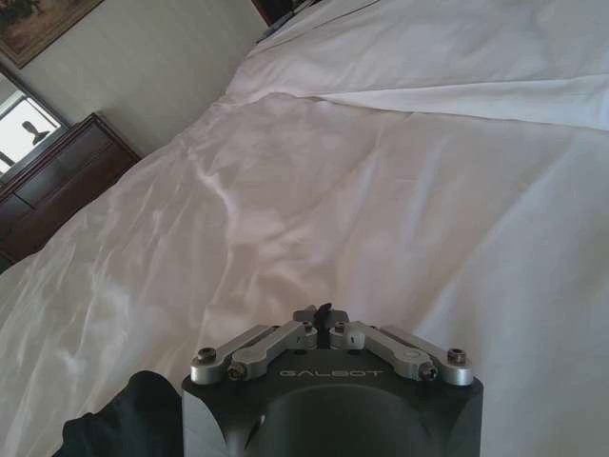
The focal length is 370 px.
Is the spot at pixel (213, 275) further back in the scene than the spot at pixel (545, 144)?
Yes

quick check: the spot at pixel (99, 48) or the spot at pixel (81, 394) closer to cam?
The spot at pixel (81, 394)

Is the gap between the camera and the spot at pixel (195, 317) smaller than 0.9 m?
Yes

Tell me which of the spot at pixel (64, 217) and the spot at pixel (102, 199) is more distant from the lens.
The spot at pixel (64, 217)

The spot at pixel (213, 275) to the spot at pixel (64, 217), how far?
~2.656 m

